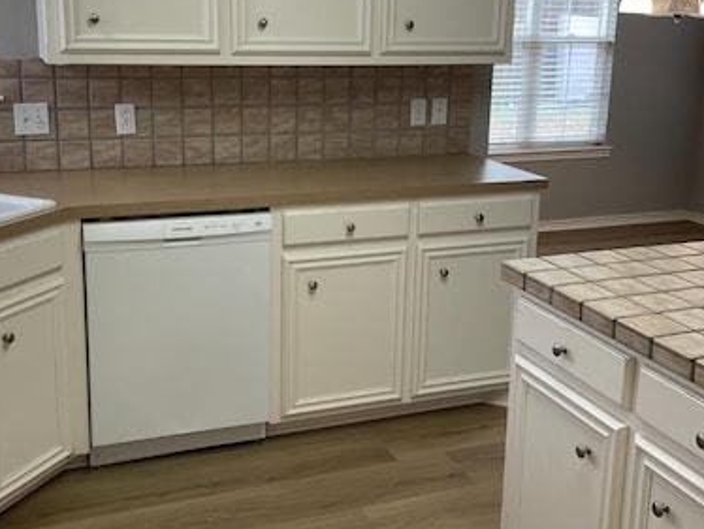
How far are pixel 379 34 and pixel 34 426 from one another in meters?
1.78

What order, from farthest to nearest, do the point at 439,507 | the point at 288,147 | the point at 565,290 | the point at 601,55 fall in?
the point at 601,55 → the point at 288,147 → the point at 439,507 → the point at 565,290

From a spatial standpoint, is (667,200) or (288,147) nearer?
(288,147)

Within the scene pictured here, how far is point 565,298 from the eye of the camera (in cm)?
196

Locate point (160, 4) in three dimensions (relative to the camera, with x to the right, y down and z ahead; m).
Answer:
(-0.64, -0.86, 2.88)

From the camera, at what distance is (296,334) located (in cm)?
308

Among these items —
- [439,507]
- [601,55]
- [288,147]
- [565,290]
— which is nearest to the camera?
[565,290]

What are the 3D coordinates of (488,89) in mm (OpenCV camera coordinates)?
(581, -746, 3717)

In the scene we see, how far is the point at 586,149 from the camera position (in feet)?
19.9

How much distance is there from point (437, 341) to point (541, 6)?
10.7 feet

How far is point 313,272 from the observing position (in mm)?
3028

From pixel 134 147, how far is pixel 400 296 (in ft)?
3.71

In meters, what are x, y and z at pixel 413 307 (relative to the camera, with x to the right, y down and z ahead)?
(0.22, 0.16, 3.21)

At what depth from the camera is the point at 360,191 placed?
3.00 metres

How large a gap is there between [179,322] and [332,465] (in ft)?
2.35

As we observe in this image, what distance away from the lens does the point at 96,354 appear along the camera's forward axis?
2822mm

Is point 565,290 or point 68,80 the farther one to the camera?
point 68,80

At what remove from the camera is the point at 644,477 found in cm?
177

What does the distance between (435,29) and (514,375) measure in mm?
1579

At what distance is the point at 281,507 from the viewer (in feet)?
9.13

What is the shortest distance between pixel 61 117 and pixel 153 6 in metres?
0.57

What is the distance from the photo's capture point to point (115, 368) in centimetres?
285
